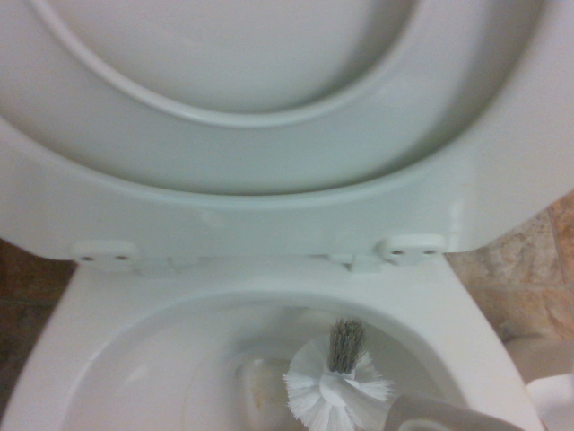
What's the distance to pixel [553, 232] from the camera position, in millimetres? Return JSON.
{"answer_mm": 766}
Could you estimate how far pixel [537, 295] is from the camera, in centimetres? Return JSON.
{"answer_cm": 73.1}
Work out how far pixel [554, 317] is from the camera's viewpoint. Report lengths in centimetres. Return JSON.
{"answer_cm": 72.0}
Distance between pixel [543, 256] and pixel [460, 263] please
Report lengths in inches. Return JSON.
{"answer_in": 4.5}
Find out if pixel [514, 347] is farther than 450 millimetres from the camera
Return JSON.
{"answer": true}
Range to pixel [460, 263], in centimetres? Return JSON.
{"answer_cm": 74.5}
